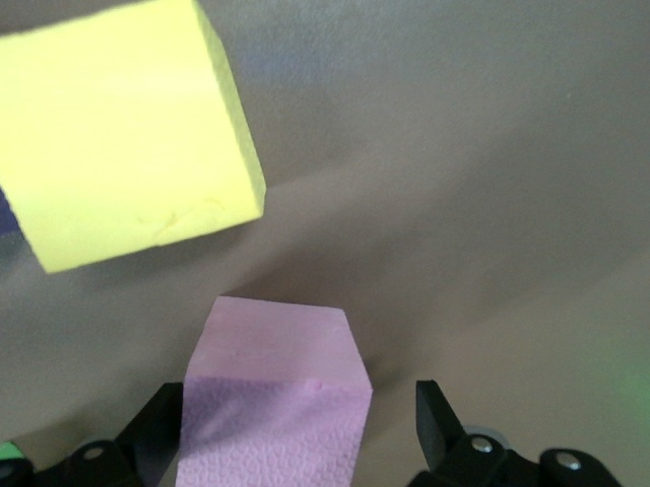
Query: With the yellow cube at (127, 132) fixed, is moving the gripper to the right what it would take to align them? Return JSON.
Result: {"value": false}
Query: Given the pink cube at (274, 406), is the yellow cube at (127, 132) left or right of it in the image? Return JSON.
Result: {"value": "left"}
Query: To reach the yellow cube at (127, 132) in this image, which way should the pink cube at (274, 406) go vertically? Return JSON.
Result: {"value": "up"}
